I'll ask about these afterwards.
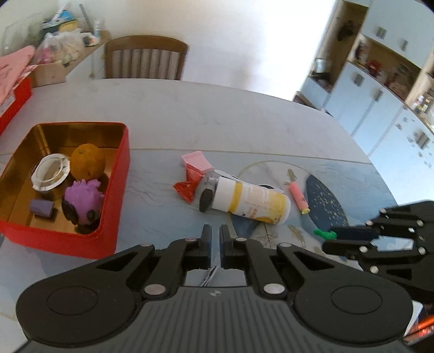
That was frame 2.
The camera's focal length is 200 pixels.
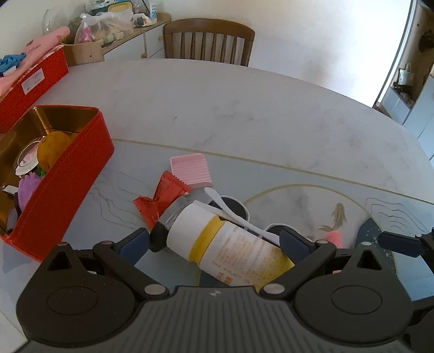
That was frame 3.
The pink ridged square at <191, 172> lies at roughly 0.225 m from the camera.
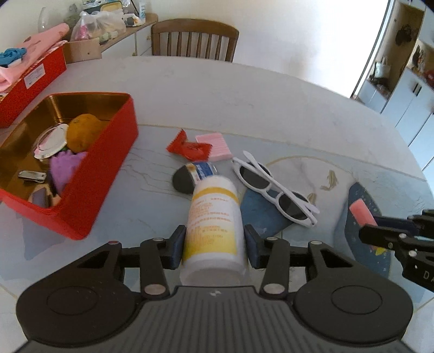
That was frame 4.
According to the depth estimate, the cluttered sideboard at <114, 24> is 0.500 m from the camera.
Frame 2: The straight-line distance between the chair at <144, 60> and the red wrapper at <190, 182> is 0.992 m.
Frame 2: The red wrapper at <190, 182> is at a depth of 0.285 m.
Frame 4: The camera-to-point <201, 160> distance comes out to 0.245 m.
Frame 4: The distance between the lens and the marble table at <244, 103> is 0.357 m.
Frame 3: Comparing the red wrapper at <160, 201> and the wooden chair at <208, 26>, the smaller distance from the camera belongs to the red wrapper.
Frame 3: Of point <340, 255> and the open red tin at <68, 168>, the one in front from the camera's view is point <340, 255>.
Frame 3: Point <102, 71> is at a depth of 0.412 m.
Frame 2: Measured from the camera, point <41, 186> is 0.203 m away.
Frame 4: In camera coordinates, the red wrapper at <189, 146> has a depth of 0.245 m.
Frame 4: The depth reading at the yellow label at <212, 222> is 0.123 m.
